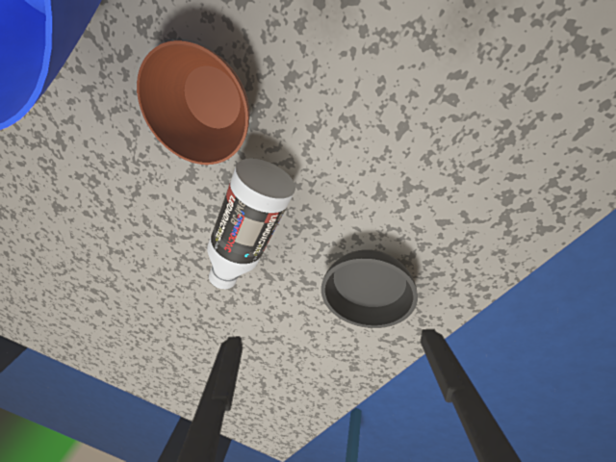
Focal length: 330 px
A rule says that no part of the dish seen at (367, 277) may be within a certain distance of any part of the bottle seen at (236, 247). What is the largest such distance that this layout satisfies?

63 mm

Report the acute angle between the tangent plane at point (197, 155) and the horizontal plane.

72 degrees

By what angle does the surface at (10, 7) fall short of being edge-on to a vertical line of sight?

29 degrees

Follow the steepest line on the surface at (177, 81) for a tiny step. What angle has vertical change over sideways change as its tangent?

52 degrees

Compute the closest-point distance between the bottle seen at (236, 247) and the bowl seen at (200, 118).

9 mm

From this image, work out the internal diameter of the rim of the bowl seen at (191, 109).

84 mm

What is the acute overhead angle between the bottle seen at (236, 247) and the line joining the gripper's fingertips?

63 degrees

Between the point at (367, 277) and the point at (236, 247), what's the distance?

136 mm

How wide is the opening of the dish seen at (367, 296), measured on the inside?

85 mm

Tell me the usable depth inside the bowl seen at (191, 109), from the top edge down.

33 mm

